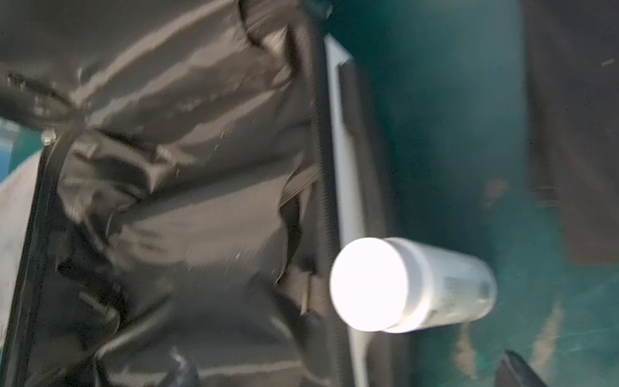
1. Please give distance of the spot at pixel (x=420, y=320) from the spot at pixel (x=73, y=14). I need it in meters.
They're about 0.353 meters apart.
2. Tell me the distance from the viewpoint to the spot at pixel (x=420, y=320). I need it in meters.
It's 0.186 meters away.
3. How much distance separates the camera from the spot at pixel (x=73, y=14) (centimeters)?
Around 35.4 centimeters.
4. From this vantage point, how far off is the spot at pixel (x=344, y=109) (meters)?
That's 0.269 meters.
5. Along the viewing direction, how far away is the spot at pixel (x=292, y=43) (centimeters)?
About 31.7 centimeters.
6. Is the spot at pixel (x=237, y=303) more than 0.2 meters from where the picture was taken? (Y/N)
Y
